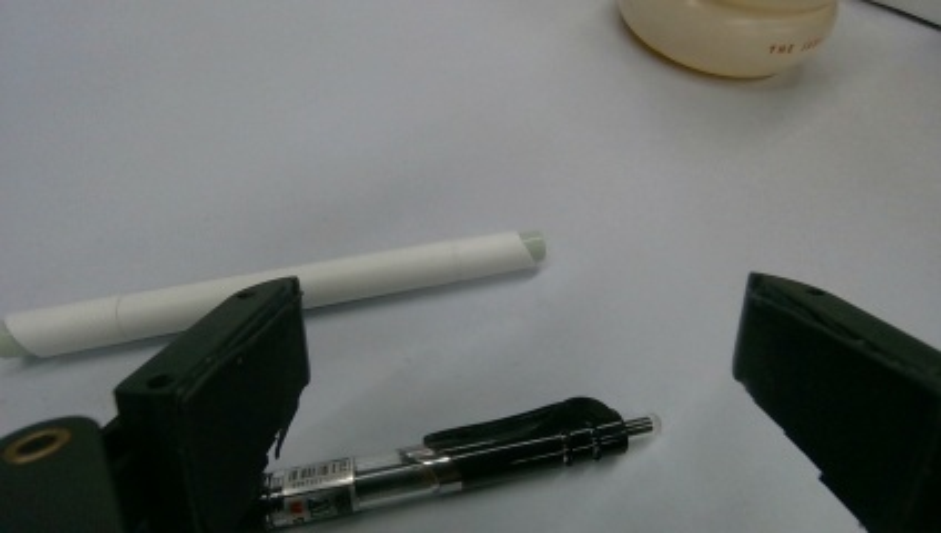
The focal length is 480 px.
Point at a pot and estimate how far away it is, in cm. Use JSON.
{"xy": [729, 34], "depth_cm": 20.5}
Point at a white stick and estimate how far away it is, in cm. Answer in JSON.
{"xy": [353, 278], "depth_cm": 14.0}
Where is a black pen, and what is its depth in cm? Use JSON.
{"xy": [467, 460], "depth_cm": 11.5}
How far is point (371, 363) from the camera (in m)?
0.136
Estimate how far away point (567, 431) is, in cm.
12.1
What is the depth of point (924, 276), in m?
0.171
